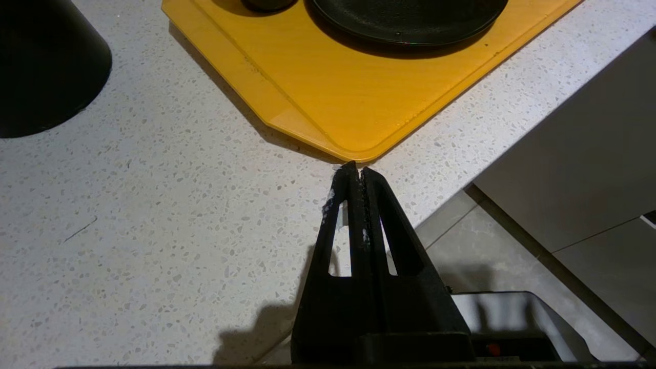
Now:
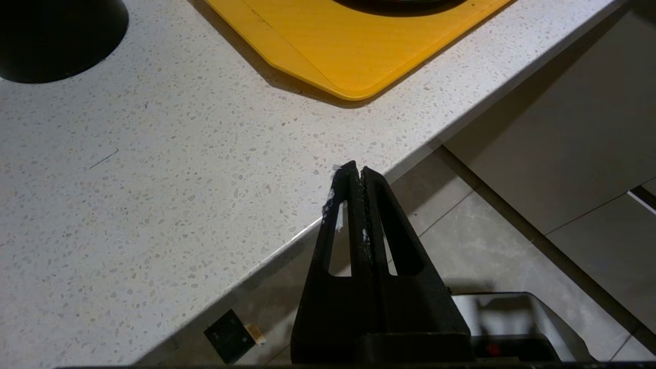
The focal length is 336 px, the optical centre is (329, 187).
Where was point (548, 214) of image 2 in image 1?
[554, 232]
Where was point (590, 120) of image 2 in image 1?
[601, 142]
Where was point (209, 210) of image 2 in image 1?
[197, 294]
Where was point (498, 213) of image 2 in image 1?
[503, 228]
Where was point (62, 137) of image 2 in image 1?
[35, 202]
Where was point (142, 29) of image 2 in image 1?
[126, 74]
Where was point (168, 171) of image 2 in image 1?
[151, 245]
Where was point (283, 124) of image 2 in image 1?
[279, 187]
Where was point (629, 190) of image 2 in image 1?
[642, 215]
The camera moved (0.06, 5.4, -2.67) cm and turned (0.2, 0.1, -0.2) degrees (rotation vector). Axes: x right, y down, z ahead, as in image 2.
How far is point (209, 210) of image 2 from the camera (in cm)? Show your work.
Match in image 1: (197, 294)
Lens distortion: small
With the camera's turn undone = (197, 294) rotated by (-0.2, -0.1, 0.2) degrees = (196, 295)
Parallax in y = 295 - 210 = 85 px
Pixels from centre = 295 - 187 = 108 px
Depth = (focal length * move down - pixels from centre * move ahead) / parallax = (336 * 5.4 - 108 * (-2.67)) / 85 = (1814.4 - (-288.36)) / 85 = 2102.76 / 85 = 24.7 cm
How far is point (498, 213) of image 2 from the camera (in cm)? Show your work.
Match in image 1: (503, 228)
Lens distortion: small
With the camera's turn undone = (503, 228) rotated by (-0.2, -0.1, 0.2) degrees = (502, 230)
Parallax in y = 230 - 213 = 17 px
Pixels from centre = 230 - 187 = 43 px
Depth = (focal length * move down - pixels from centre * move ahead) / parallax = (336 * 5.4 - 43 * (-2.67)) / 17 = (1814.4 - (-114.81)) / 17 = 1929.21 / 17 = 113.5 cm
